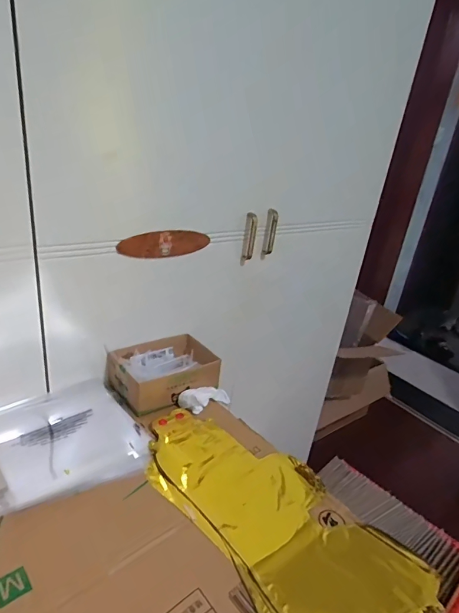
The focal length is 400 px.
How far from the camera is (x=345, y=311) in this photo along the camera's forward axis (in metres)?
1.292

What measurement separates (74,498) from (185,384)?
0.908ft

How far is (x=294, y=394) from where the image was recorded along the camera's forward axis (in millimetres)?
1530

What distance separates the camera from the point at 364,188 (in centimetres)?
107.8

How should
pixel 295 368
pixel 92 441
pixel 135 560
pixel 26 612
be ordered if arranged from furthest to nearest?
pixel 295 368, pixel 92 441, pixel 135 560, pixel 26 612

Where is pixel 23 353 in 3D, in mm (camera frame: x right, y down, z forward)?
(-361, 82, 695)

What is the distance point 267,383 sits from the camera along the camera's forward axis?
61.92 inches

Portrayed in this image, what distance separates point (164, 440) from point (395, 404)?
1.771 meters

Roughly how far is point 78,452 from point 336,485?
67.6 centimetres

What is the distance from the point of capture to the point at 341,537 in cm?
53.5

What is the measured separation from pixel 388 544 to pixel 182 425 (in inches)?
13.81

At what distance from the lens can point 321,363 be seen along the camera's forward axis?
141.0 cm

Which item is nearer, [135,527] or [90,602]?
[90,602]

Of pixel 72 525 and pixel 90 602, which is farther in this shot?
pixel 72 525

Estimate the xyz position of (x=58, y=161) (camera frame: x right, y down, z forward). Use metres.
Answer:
(-0.331, -0.278, 0.776)

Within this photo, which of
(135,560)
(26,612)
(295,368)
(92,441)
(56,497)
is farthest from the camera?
(295,368)

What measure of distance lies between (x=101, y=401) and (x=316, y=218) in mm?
783

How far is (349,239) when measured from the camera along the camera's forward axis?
109.7 cm

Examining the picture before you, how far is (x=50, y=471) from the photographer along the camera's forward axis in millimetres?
557

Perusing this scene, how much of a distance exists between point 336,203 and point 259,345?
0.631 m

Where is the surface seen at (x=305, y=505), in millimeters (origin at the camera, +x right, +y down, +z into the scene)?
(109, 286, 568)

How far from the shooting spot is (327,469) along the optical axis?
1006 mm
